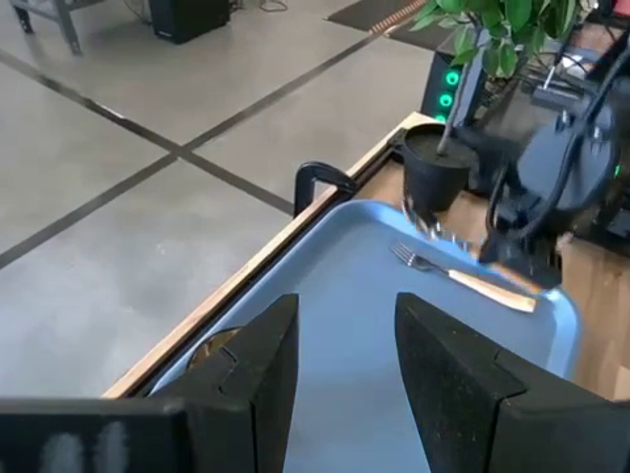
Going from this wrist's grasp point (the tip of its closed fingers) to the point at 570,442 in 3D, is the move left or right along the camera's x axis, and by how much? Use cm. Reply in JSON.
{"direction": "right", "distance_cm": 1.8}

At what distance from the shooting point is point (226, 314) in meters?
0.493

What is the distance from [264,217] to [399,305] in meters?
1.786

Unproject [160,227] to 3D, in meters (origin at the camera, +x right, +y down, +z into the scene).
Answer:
(-0.650, -0.036, 1.787)

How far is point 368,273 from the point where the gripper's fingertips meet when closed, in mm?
471

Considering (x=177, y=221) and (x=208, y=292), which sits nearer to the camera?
(x=208, y=292)

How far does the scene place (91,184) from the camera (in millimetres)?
1968

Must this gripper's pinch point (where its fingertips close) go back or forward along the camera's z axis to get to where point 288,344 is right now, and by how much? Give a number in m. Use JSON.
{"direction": "back", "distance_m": 0.028}

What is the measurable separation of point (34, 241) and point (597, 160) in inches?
76.21

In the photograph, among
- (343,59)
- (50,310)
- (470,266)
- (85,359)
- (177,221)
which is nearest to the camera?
(470,266)

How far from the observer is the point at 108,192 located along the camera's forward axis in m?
1.935

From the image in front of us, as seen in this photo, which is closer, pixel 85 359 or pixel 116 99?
pixel 85 359

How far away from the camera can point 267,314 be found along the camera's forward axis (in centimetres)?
9.2

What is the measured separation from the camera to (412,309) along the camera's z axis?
95 mm

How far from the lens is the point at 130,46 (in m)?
3.072

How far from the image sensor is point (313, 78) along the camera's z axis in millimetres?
2894

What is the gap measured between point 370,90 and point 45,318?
2.261 meters

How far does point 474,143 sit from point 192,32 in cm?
318.7

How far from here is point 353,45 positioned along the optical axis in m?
3.343

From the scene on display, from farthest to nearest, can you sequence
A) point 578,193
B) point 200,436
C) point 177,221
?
point 177,221
point 578,193
point 200,436

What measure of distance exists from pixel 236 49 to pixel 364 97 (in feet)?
3.651

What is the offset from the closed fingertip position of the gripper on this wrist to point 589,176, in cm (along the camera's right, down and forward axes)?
(18.3, -6.2, 18.7)

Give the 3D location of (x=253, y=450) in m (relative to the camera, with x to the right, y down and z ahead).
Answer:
(-0.008, 0.030, 0.058)

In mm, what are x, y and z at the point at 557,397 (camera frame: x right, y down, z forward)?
(34, 22, 59)

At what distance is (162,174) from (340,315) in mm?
1759

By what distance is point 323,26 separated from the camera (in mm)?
3579

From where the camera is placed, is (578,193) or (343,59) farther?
(343,59)
